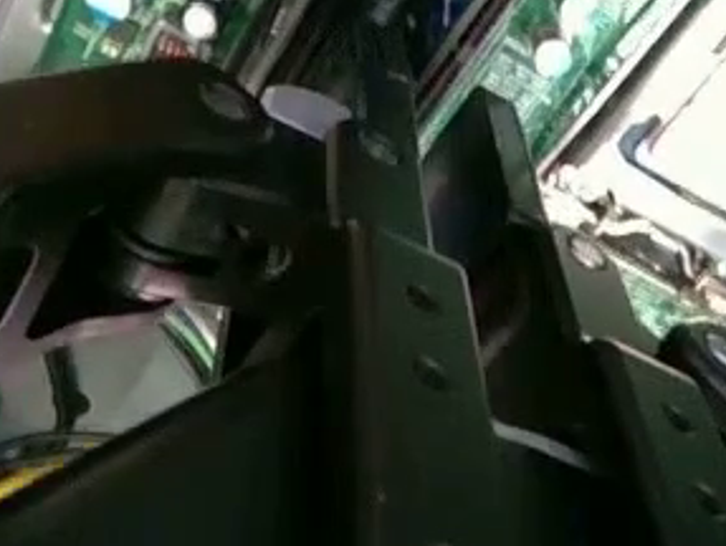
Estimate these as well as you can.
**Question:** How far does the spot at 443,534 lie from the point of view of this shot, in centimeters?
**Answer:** Depth: 7.1 cm.

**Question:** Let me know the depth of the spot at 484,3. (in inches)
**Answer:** Looks like 6.5 in.

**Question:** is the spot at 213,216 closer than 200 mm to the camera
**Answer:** yep

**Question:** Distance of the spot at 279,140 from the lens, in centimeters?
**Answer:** Roughly 11.6 cm.

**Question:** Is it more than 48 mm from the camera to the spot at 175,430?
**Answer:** yep

